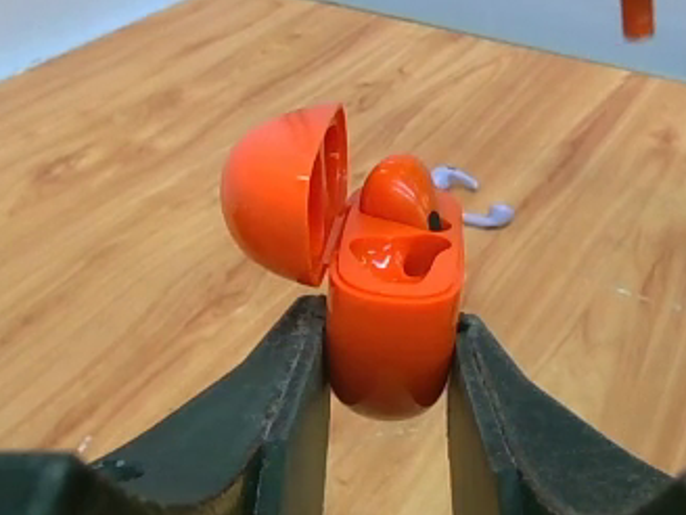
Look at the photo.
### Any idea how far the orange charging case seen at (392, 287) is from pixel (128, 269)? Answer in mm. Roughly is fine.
389

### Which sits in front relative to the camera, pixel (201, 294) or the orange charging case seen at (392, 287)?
orange charging case seen at (392, 287)

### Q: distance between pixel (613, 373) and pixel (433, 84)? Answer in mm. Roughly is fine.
340

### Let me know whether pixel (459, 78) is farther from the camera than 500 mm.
Yes

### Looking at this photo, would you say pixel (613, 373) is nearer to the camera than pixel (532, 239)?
Yes

